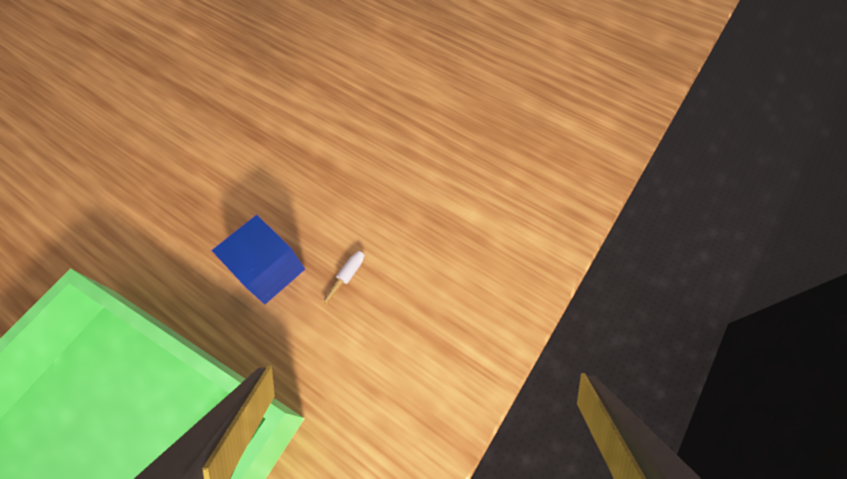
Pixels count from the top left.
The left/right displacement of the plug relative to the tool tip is 5cm left.
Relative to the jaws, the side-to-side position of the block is 10cm left.
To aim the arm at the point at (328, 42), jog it 9cm left and 13cm up.
